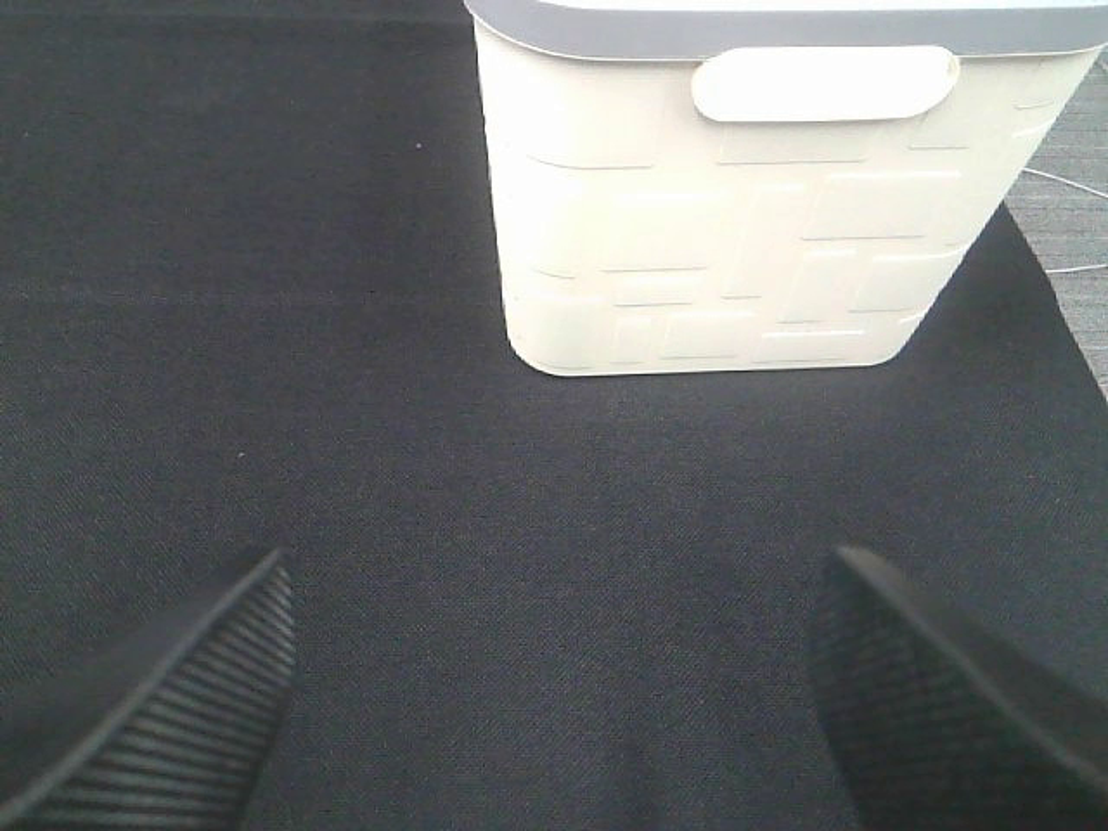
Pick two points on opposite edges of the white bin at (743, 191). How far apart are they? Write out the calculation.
Physical span ≈ 19.4 cm
Opposite edges: (492, 188), (1010, 188)
Span in pixels = 1010 - 492 = 518 px
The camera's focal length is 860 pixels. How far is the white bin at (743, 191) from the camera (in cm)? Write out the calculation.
Depth = focal length * physical span / span in pixels = 860 * 19.4 / 518 = 32.2 cm
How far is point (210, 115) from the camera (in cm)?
52.2
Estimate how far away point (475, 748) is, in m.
0.308
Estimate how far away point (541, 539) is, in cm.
36.0
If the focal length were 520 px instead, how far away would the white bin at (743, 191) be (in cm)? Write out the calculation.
Depth = focal length * physical span / span in pixels = 520 * 19.4 / 518 = 19.5 cm
